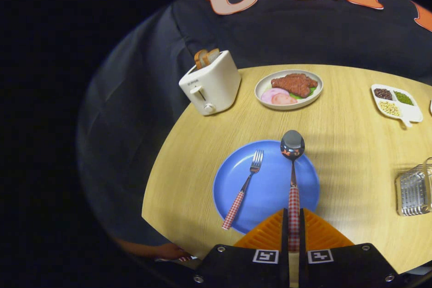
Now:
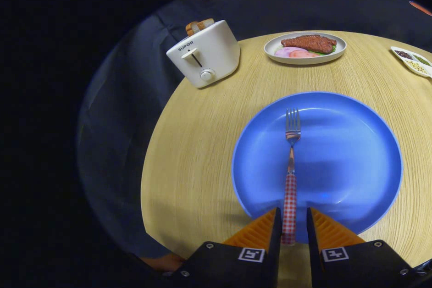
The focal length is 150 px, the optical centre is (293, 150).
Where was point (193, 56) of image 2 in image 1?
[199, 91]
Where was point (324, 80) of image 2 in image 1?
[291, 126]
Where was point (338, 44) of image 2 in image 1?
[318, 85]
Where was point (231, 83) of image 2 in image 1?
[226, 118]
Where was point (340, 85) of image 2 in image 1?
[302, 132]
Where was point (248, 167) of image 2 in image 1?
[223, 185]
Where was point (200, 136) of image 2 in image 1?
[198, 157]
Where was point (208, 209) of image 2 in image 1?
[195, 207]
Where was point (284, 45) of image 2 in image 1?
[272, 85]
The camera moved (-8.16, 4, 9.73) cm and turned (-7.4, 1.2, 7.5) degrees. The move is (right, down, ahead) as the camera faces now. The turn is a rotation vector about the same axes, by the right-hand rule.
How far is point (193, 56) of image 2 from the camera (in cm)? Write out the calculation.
Same point in image 1: (199, 91)
Lens distortion: too large to triangulate
Depth ≈ 18.8 cm
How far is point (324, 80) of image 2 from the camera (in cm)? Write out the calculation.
Same point in image 1: (291, 126)
Lens distortion: too large to triangulate
Depth ≈ 24.9 cm
